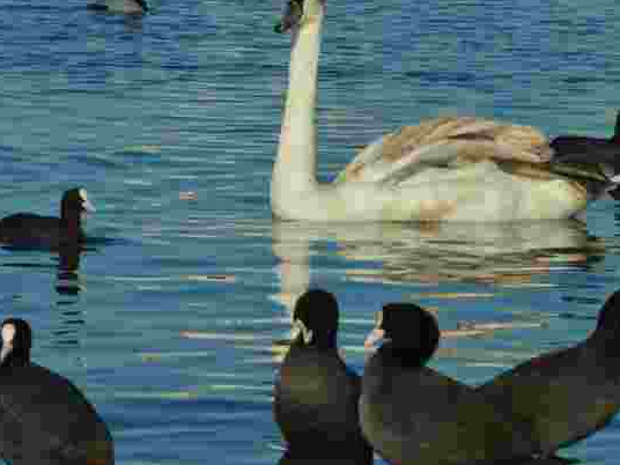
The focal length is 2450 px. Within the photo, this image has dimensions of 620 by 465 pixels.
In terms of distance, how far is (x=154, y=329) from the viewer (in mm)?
17592

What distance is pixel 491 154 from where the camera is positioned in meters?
23.1

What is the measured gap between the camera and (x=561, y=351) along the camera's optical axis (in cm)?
1401

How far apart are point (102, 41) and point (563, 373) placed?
87.1 feet

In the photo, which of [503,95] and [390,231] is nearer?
[390,231]

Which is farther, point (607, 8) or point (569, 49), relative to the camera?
point (607, 8)

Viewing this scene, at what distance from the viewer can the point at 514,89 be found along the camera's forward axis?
111 ft

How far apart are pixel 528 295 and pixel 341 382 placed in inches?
224

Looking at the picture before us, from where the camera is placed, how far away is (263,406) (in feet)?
49.5

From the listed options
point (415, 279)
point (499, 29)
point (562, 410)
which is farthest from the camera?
point (499, 29)

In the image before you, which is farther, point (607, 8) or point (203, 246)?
point (607, 8)

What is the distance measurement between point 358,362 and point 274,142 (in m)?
12.7

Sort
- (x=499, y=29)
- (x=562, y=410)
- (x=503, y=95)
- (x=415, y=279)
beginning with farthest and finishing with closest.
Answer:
(x=499, y=29)
(x=503, y=95)
(x=415, y=279)
(x=562, y=410)

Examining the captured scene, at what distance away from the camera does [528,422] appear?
1351cm

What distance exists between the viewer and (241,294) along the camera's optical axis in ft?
62.9

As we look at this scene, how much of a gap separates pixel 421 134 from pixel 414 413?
34.9 ft

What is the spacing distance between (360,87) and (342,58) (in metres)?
3.29

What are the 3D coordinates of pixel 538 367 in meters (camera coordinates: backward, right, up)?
(-13.82, 1.29, -0.76)

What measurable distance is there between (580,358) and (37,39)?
26176mm

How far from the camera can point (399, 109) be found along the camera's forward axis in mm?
31659

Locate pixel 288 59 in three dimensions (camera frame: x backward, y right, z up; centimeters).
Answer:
(-3764, -33, 265)

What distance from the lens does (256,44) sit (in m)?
39.2

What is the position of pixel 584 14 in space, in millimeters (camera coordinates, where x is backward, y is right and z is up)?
(-44070, 4949, 3929)
